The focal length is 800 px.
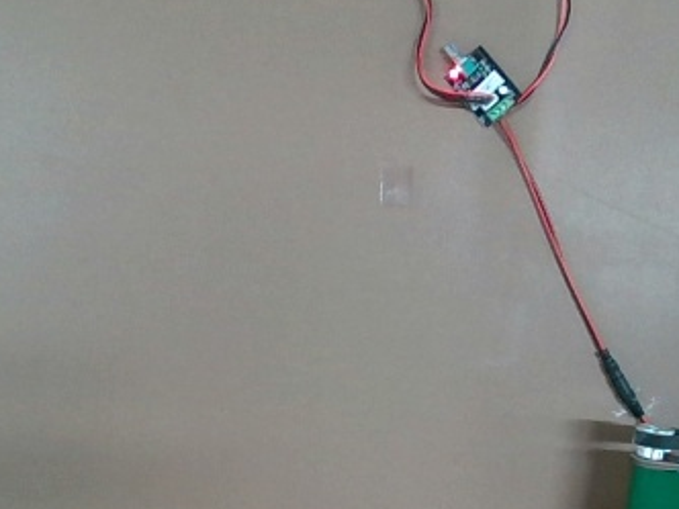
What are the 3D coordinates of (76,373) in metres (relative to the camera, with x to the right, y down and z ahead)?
(-0.196, 0.089, 0.587)

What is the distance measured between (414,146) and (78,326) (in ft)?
0.927

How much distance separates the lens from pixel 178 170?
59.2 cm

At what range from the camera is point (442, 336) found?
599mm

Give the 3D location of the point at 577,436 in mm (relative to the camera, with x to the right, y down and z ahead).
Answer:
(185, 142, 602)

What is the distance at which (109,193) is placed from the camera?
59.0 cm

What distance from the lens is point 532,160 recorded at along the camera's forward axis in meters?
0.603

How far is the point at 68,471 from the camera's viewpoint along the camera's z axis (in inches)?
23.08

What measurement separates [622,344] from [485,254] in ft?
0.421

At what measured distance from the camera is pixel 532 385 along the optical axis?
1.973 feet

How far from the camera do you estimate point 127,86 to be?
0.591 meters

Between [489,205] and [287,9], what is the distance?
20.6 cm

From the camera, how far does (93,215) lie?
0.589m

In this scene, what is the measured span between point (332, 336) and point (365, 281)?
0.048 meters

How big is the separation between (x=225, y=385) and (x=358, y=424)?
10.5cm

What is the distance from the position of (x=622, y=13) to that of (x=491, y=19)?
99 mm

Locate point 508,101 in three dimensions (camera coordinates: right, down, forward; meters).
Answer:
(0.124, -0.111, 0.593)

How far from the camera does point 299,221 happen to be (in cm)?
59.6
